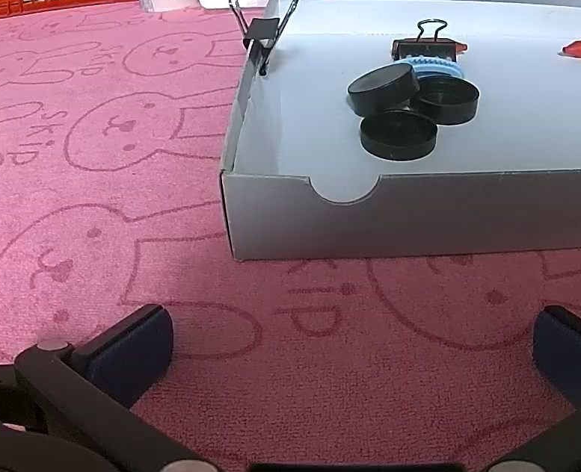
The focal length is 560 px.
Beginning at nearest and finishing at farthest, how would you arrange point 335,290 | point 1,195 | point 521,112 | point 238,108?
1. point 335,290
2. point 238,108
3. point 1,195
4. point 521,112

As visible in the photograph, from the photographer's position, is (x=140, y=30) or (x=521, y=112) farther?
(x=140, y=30)

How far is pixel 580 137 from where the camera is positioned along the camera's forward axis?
239 millimetres

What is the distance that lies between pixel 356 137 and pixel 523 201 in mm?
96

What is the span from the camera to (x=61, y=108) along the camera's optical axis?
294mm

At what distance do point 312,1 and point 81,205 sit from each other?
213 mm

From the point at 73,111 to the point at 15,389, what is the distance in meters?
0.234

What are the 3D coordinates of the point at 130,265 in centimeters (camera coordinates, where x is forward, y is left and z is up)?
(19.1, 5.6, -1.1)

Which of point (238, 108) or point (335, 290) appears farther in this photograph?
point (238, 108)

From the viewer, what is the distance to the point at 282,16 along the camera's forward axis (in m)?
0.349

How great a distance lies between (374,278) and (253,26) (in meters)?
0.161

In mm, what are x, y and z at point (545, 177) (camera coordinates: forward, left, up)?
(160, -79, 17)

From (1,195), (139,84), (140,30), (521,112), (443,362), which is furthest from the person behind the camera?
(140,30)

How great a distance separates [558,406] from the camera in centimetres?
13.5

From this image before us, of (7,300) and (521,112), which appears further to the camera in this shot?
(521,112)

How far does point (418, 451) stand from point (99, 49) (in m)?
0.347

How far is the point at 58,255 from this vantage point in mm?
197

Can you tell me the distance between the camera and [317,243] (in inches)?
7.13

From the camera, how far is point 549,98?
0.270 m

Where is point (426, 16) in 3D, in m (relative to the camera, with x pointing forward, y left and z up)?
(0.341, -0.088, 0.145)

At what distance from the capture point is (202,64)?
1.080ft

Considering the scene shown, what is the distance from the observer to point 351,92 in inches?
9.92

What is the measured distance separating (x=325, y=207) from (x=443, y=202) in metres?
0.037
